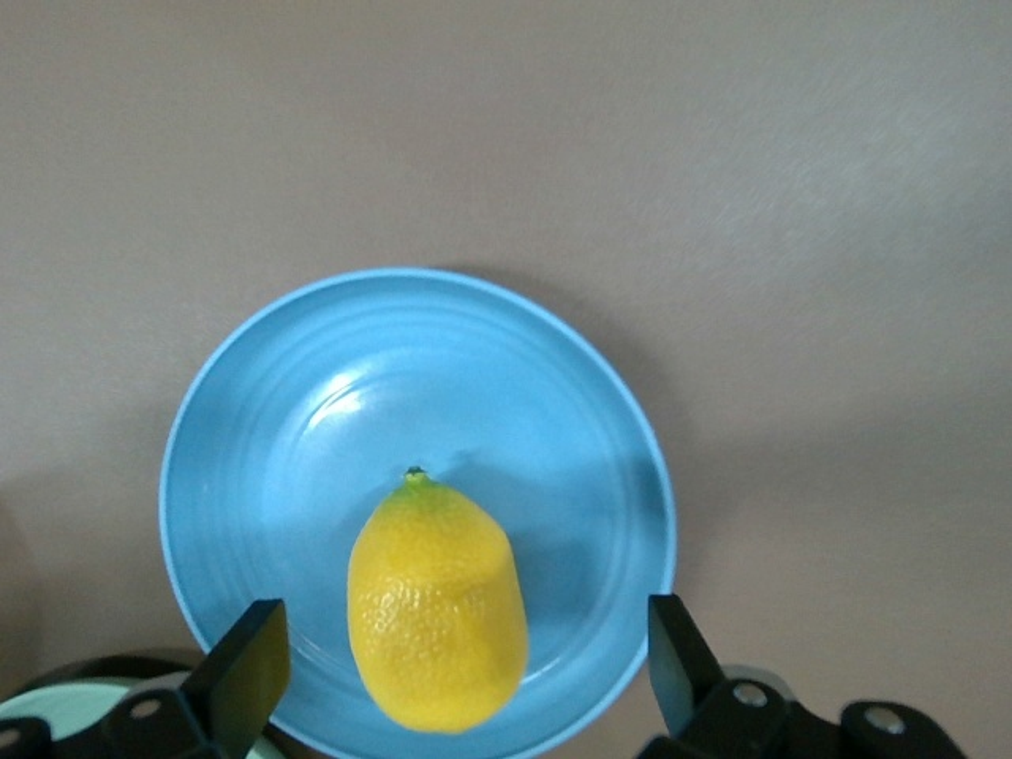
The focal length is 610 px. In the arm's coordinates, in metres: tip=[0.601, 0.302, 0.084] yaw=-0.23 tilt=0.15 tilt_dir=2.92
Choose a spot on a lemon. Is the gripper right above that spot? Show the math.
Lemon: pixel (437, 623)
Where the gripper would land: (496, 539)
Offset right in the picture ≈ -0.016 m
Offset up in the picture ≈ -0.020 m
Picture right, in the arm's axes = (cos(yaw), sin(yaw)) = (cos(-0.23), sin(-0.23)) = (0.974, -0.228)
Picture up, in the arm's axes = (-sin(yaw), cos(yaw)) = (0.228, 0.974)
Move = offset right × picture right + offset up × picture up = -0.016 × (0.974, -0.228) + (-0.020) × (0.228, 0.974) = (-0.020, -0.016) m
New position = tip + move = (0.601, 0.302) + (-0.020, -0.016) = (0.581, 0.286) m
Distance to move = √((-0.020)² + (-0.016)²) = 0.026 m
Lined up (within 0.02 m)? 0.026 ≥ 0.02, so no
